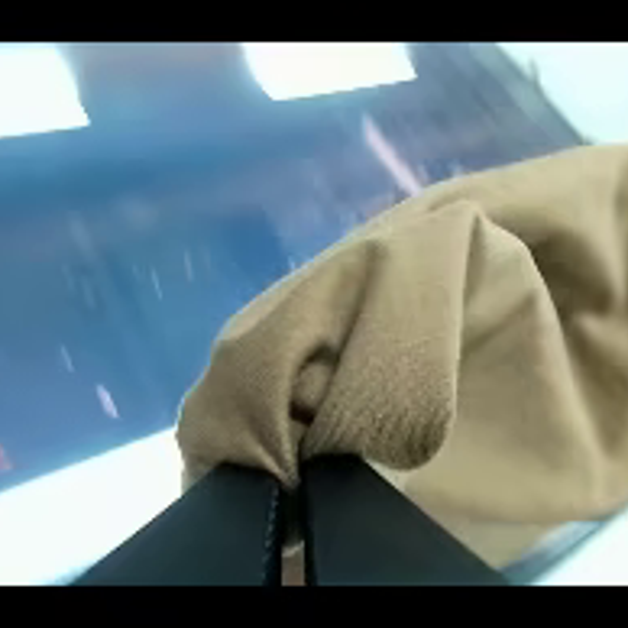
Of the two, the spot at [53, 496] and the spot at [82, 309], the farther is the spot at [82, 309].
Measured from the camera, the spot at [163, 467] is 0.630 m away.
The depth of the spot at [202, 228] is 0.782 m.
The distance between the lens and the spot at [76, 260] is 0.701 m.
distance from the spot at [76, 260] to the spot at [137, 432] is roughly 0.175 m
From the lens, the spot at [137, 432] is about 0.637 m away.
